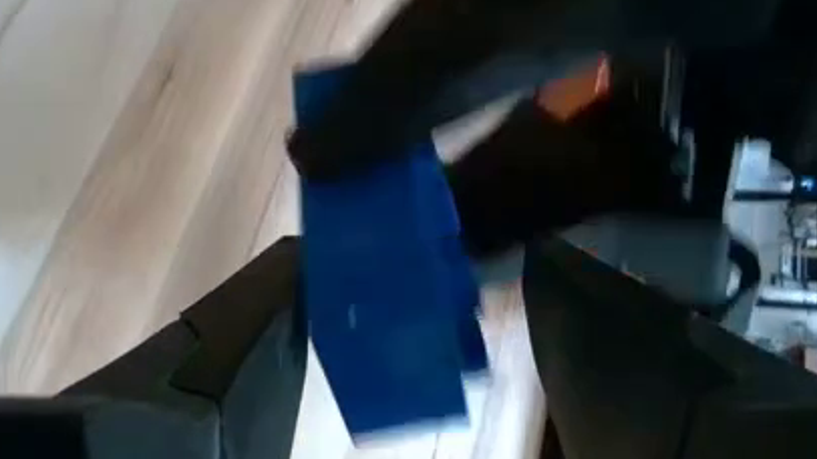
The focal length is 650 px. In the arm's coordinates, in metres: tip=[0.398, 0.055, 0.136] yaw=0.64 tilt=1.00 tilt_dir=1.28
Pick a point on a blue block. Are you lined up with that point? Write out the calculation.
Blue block: pixel (391, 290)
Where the gripper would land if lowered straight down: (415, 264)
Gap right in the picture ~ -0.014 m
Gap up in the picture ~ -0.003 m
Picture right, in the arm's axes = (cos(yaw), sin(yaw)) = (cos(0.64), sin(0.64)) = (0.802, 0.597)
Picture up, in the arm's axes = (-sin(yaw), cos(yaw)) = (-0.597, 0.802)
Move = gap right * picture right + gap up * picture up = -0.014 * (0.802, 0.597) + (-0.003) * (-0.597, 0.802) = (-0.009, -0.011) m
Goal = tip + move = (0.398, 0.055) + (-0.009, -0.011) = (0.389, 0.044) m
Length of the move = sqrt((-0.009)**2 + (-0.011)**2) = 0.014 m
Lined up (within 0.02 m)? 0.014 < 0.02, so yes
